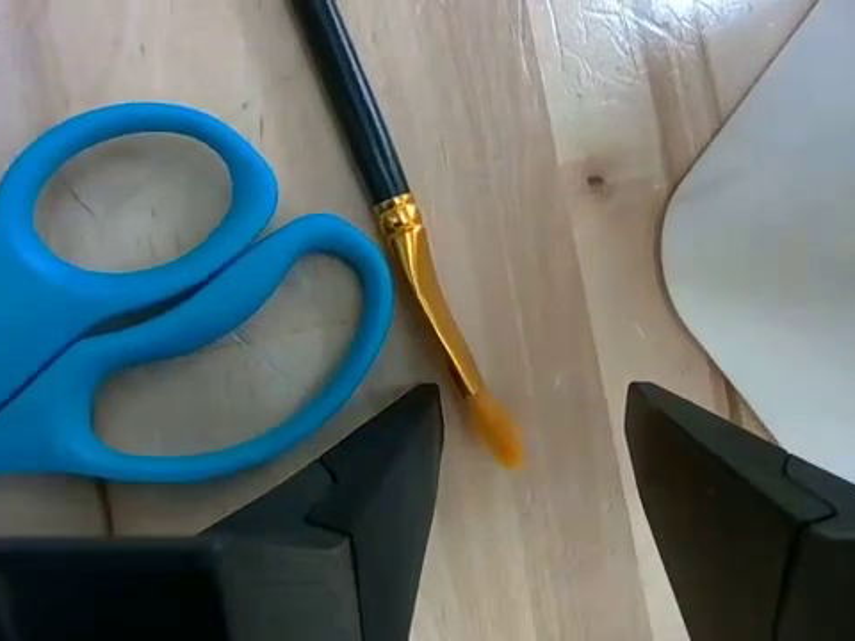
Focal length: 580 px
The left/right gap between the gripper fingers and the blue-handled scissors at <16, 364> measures 7.3 cm to the left.
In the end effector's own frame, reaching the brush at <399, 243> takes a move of 2.7 cm to the left, 3.1 cm up and 0.7 cm forward.
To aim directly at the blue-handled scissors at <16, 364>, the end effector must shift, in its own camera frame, up.
